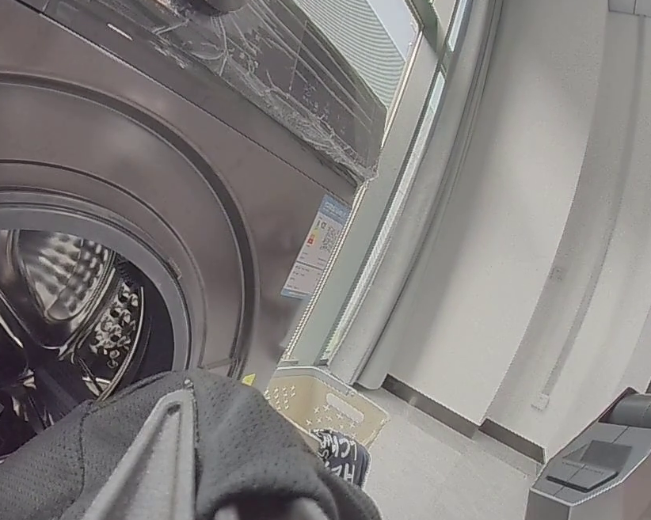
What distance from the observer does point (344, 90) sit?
0.38 m

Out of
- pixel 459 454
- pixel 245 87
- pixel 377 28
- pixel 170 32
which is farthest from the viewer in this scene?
pixel 459 454

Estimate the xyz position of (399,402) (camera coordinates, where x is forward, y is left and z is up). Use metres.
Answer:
(2.412, -0.438, -0.806)

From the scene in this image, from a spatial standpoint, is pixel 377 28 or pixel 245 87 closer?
pixel 245 87

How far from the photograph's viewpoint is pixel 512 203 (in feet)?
7.68

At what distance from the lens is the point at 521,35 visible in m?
2.38

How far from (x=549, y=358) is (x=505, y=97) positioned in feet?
5.00

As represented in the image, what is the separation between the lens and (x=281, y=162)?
1.129 feet

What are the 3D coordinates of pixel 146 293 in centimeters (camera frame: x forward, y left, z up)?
(33.7, 15.2, -3.3)

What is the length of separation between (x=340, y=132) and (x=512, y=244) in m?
2.19

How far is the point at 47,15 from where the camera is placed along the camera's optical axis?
15.0cm

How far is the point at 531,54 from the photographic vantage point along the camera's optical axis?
2355 millimetres

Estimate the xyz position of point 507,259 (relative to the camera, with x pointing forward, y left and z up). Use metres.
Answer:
(2.323, -1.007, -0.020)

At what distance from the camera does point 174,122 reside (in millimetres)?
246

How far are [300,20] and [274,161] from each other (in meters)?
0.12

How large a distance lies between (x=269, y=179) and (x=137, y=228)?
12.5cm

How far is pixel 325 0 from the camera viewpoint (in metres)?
1.40

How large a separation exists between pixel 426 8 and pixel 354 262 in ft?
4.56

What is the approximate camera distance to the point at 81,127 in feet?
0.66

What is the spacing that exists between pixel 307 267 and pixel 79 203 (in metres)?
0.27

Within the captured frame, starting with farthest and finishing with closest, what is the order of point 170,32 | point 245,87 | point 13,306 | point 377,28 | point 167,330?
point 377,28, point 13,306, point 167,330, point 245,87, point 170,32

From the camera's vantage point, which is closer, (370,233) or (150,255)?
(150,255)

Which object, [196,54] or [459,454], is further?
[459,454]
